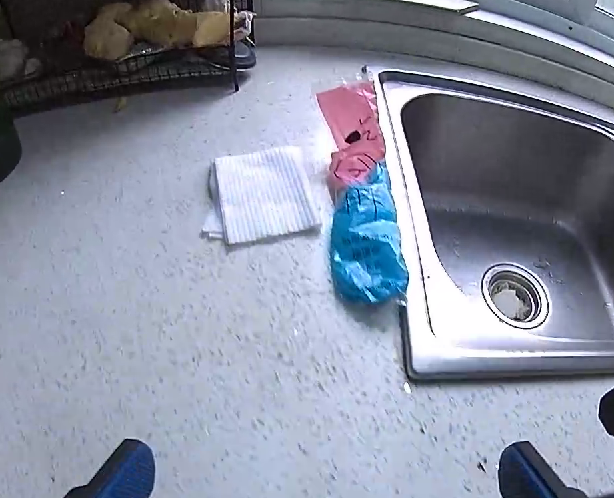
### how far away is the point at 520,479 from the camera in this shot
[millimeters]
It's about 83 mm away.

### Say the depth of the point at 512,405. [millimeters]
212 mm from the camera.

### The point at 269,192 vs the point at 570,297, which is nearer the lens?
Should be the point at 269,192.

### the depth at the point at 209,91? [millimeters]
The point at 209,91 sits about 433 mm away.

### Tell me how far into the scene the point at 592,467 sits, measured from the camera. [millimeters]
Looks like 182 mm.

### depth from camera for the point at 57,427
[millimeters]
Depth: 196 mm.

